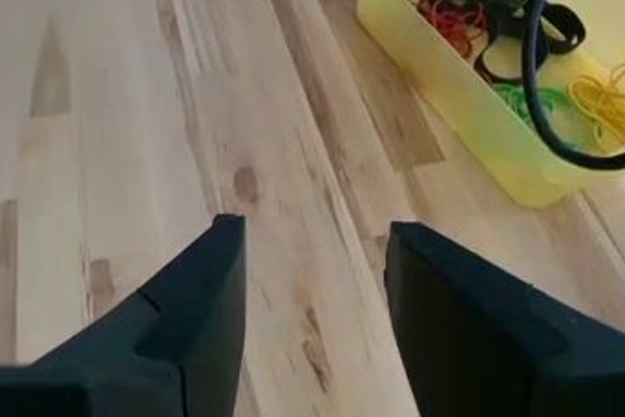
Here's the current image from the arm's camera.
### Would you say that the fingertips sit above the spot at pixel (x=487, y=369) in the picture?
yes

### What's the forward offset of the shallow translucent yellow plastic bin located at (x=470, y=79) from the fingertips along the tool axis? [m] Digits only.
0.307

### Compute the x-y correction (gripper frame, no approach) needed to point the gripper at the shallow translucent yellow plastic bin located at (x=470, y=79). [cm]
13.0 to the right, 5.3 down

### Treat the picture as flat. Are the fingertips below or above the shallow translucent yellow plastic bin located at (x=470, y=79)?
below

